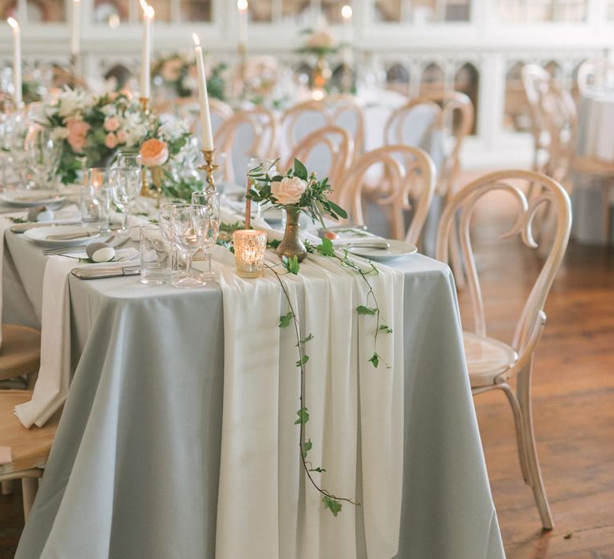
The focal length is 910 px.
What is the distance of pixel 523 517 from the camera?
2.34m

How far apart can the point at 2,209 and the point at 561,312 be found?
255 centimetres

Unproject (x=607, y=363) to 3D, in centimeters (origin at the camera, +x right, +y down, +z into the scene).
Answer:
(115, 32, 348)

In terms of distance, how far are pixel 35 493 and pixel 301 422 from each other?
2.23 ft

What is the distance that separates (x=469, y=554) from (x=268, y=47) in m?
6.18

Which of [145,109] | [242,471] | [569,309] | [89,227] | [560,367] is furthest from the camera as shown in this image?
[569,309]

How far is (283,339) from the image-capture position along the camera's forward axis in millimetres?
1711

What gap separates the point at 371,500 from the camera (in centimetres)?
182

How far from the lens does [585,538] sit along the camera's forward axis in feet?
7.40

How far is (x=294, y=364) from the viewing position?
173 centimetres

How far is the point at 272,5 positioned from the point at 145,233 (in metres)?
6.09

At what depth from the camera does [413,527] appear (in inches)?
76.3

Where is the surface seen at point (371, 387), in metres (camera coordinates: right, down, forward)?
(0.13, 0.21, 1.78)

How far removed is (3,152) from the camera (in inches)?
115

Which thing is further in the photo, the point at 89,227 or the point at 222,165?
the point at 222,165

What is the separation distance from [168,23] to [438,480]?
599 centimetres

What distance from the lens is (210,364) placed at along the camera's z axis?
1689 mm

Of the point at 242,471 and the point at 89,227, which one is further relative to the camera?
the point at 89,227

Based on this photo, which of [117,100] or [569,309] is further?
[569,309]

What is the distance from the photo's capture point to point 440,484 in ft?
6.24

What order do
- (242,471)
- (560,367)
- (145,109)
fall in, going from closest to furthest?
(242,471)
(145,109)
(560,367)

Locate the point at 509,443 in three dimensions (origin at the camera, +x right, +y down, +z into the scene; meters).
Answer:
(0.62, 0.50, 2.76)

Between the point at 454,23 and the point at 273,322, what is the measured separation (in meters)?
6.80
